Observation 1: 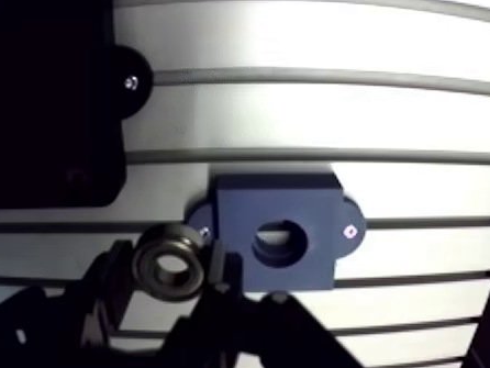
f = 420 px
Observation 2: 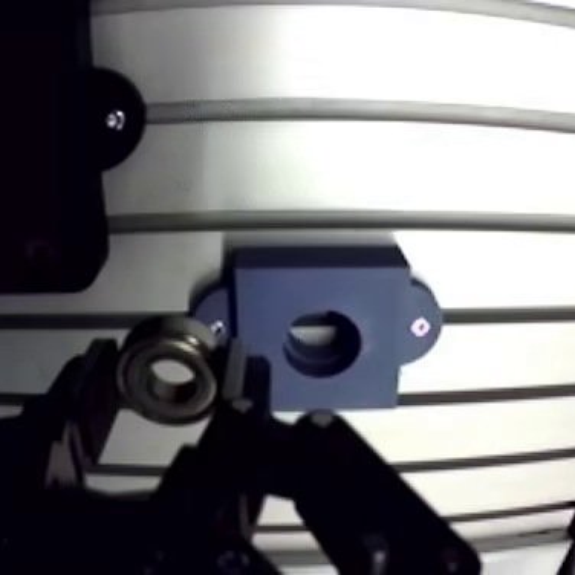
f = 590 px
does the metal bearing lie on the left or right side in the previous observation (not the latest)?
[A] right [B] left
B
